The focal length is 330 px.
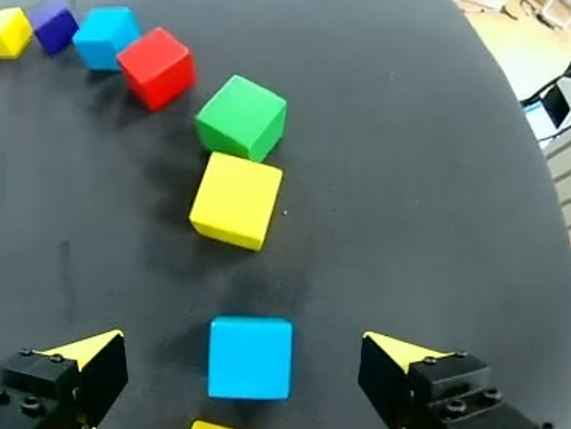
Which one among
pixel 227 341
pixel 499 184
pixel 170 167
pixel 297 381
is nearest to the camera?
pixel 227 341

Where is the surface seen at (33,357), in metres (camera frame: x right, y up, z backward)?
(-0.064, -0.038, -0.059)

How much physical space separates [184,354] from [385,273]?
0.345 feet

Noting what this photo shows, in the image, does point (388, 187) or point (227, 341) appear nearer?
point (227, 341)

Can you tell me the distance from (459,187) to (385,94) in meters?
0.072

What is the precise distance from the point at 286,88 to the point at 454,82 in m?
0.128

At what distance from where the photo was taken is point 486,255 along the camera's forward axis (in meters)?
0.167

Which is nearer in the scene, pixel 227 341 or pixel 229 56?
pixel 227 341

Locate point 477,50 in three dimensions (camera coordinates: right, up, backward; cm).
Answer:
(16.9, 13.8, -21.7)

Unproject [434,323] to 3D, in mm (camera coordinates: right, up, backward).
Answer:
(81, -56, -153)

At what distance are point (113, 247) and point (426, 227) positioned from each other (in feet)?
0.541

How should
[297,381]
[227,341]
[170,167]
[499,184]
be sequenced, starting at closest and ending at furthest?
[227,341] → [297,381] → [170,167] → [499,184]

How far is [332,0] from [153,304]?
0.789ft

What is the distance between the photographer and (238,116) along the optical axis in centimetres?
13.8

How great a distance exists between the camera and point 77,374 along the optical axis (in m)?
0.064

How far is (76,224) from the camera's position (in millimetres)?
146

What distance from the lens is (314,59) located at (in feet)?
0.620

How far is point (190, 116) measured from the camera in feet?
0.554

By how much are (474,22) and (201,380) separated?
2.080 metres

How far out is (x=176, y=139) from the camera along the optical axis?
0.164m

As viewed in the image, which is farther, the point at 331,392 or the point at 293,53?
the point at 293,53

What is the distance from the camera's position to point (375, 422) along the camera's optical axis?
0.137 meters

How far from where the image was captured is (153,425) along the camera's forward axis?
12.4cm
